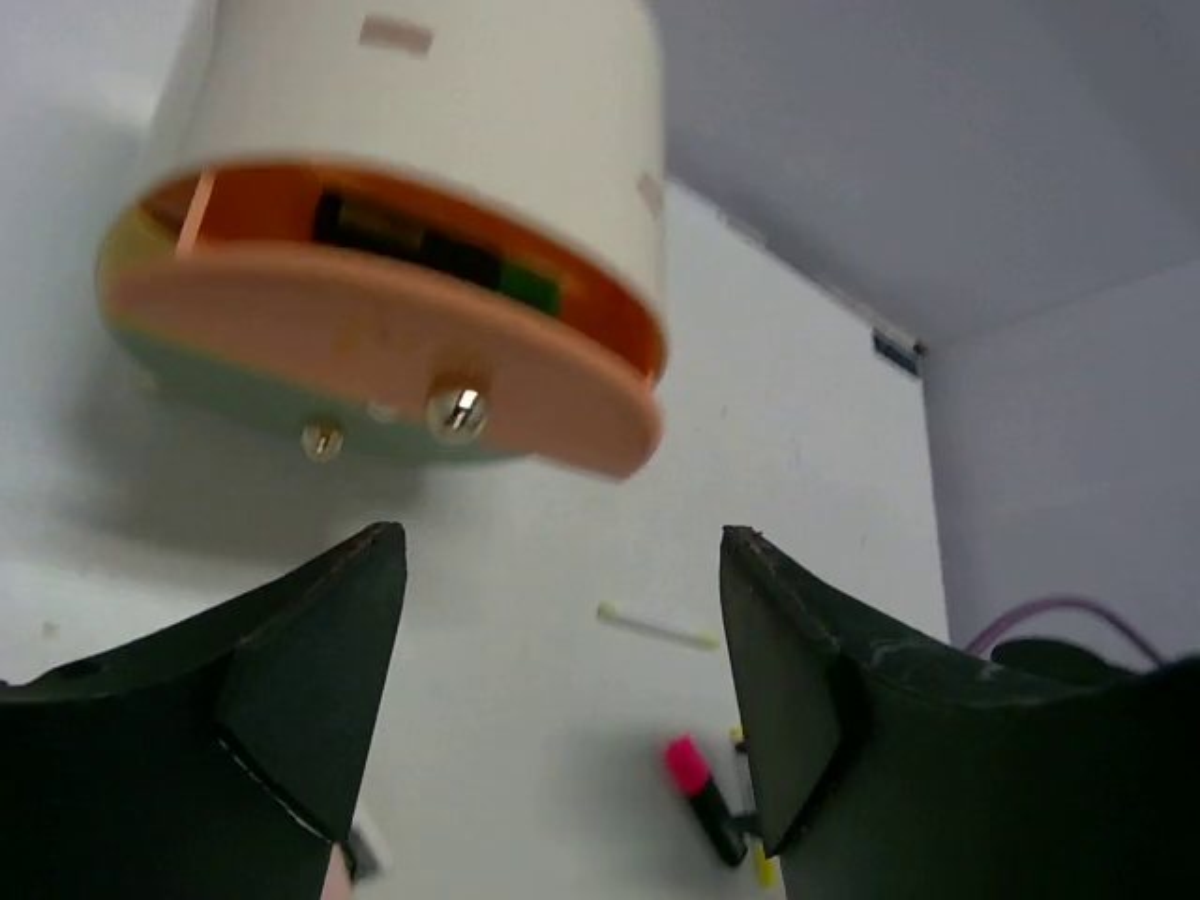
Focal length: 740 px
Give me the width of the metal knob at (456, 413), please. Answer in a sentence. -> That'd be about 2.1 cm.
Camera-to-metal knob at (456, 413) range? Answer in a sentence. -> I'd estimate 25.2 cm.
